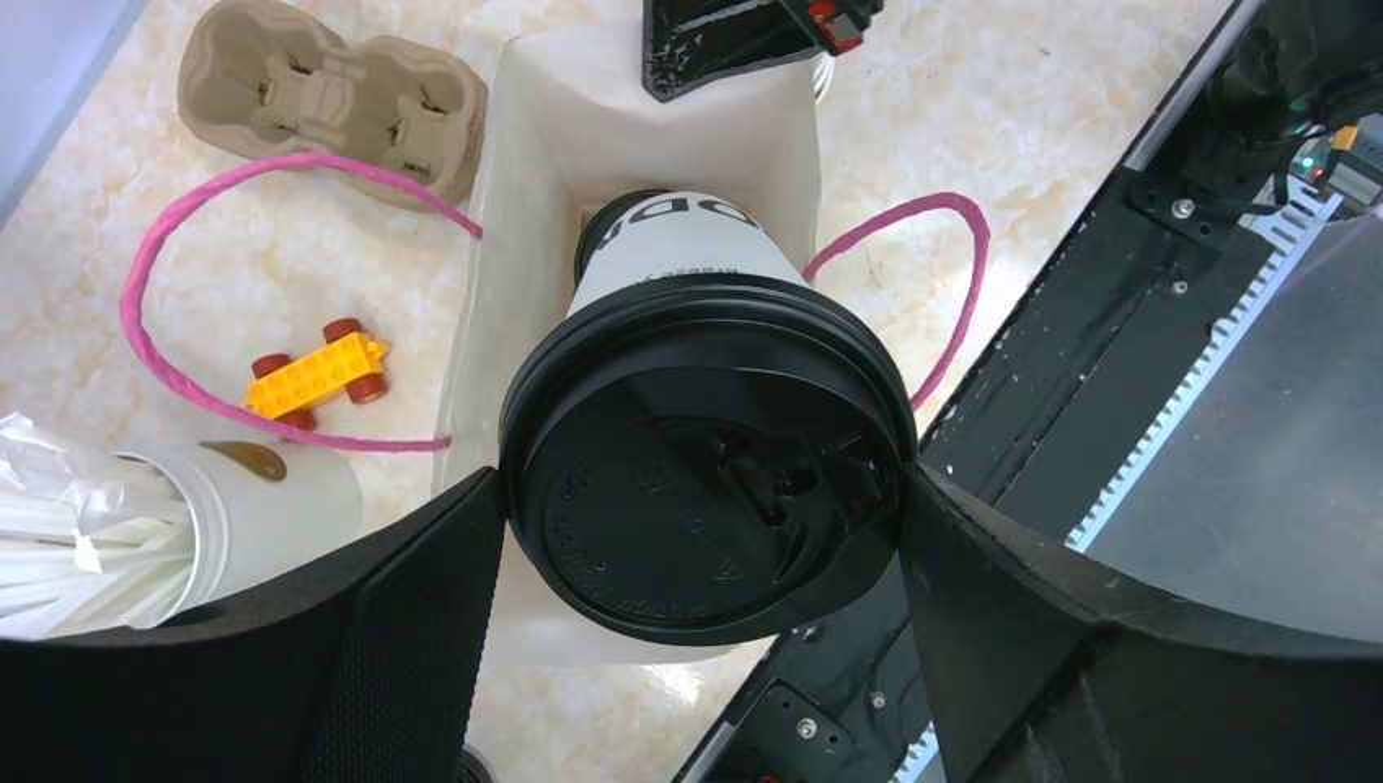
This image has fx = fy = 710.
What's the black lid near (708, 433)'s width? Just about 77 mm.
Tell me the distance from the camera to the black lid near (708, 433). It's roughly 131 mm from the lens.
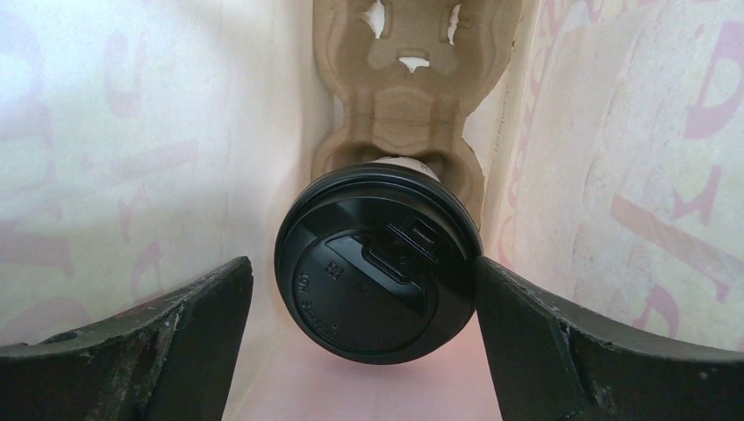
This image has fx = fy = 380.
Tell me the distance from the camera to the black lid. It's roughly 136 mm from the lens.
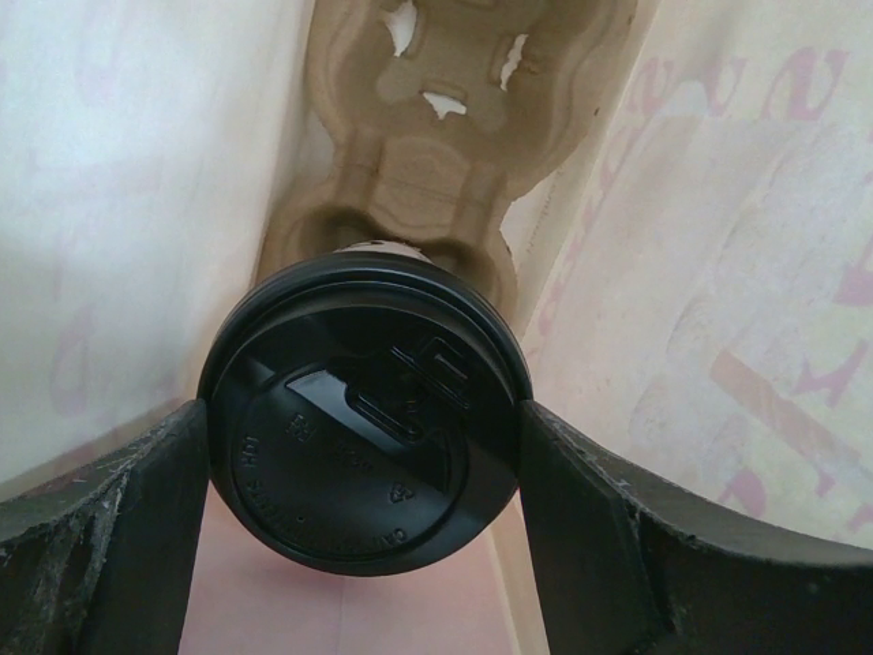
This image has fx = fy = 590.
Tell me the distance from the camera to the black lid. It's roughly 131 mm from the lens.
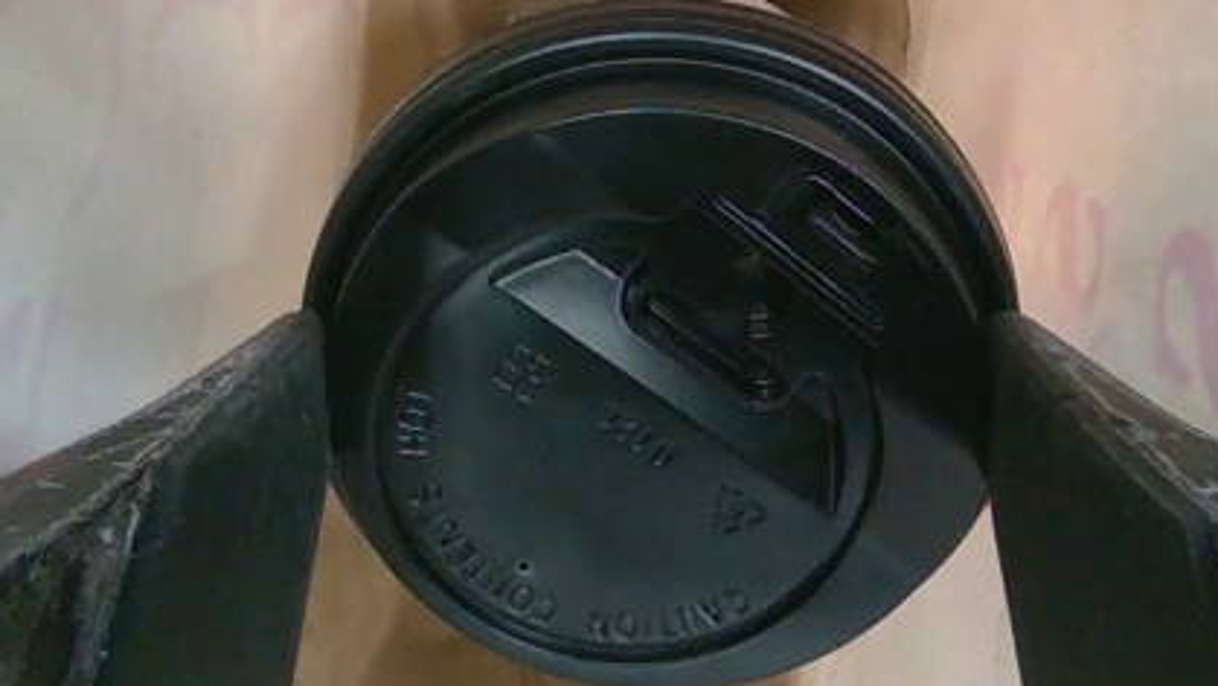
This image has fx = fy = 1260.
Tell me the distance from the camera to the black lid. It's roughly 136 mm from the lens.
